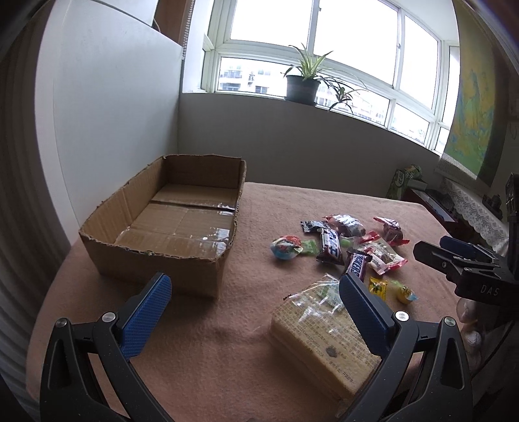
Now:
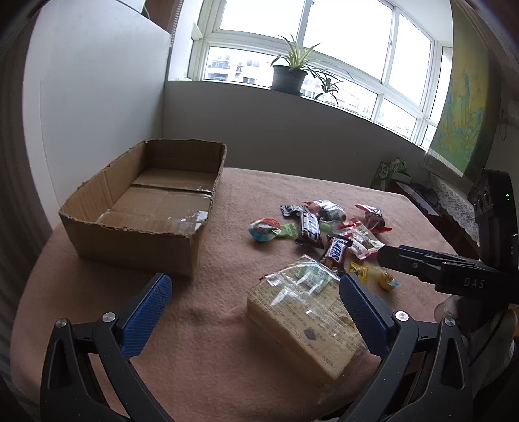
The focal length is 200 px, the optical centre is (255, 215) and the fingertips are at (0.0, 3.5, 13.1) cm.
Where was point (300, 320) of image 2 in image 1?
[323, 339]
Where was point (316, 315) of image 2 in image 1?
[338, 334]
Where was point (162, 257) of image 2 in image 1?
[187, 279]
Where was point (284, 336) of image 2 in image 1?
[307, 354]
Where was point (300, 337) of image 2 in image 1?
[322, 355]
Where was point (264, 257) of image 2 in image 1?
[287, 276]
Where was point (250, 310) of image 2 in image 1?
[274, 329]
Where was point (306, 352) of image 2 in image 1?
[327, 369]
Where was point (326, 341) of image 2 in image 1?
[347, 358]
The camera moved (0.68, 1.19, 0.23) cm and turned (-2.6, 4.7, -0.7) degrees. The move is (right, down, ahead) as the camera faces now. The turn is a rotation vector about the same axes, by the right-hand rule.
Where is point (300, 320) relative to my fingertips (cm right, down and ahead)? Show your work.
Match in image 1: (323, 339)
Lens distortion: too large to triangulate
Depth: about 13.4 cm
Right of the camera: about 3.4 cm
Down from the camera: about 8.0 cm
From the fingertips = (right, down, depth) - fingertips = (3.4, 8.0, 13.4) - (0.0, 3.5, 13.1) = (3.4, 4.5, 0.3) cm
Between the fingers? no
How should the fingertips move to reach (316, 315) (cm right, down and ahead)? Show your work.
Match in image 1: (338, 334)
Lens distortion: too large to triangulate
Depth: about 13.7 cm
Right of the camera: about 4.8 cm
Down from the camera: about 7.9 cm
From the fingertips = (right, down, depth) - fingertips = (4.8, 7.9, 13.7) - (0.0, 3.5, 13.1) = (4.8, 4.4, 0.6) cm
Between the fingers? no
